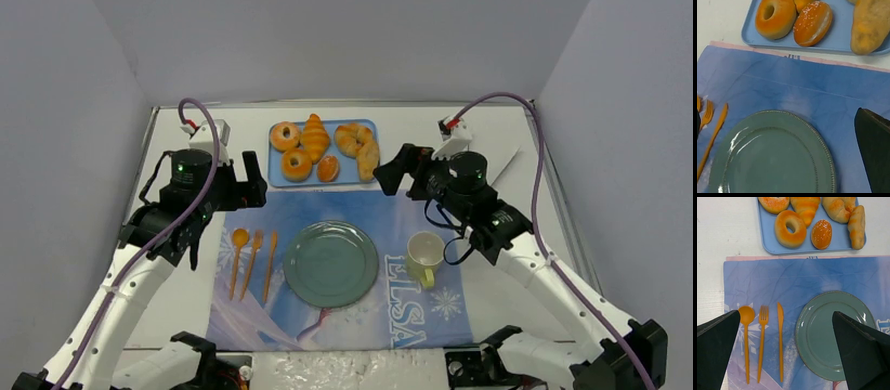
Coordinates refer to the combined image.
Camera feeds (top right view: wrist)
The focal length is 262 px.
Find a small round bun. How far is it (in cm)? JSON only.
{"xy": [813, 23], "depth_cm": 42.3}
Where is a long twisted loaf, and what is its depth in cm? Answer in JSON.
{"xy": [878, 11], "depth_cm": 36.9}
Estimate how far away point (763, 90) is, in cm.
47.4
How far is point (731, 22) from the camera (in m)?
0.587
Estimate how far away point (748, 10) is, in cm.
55.4
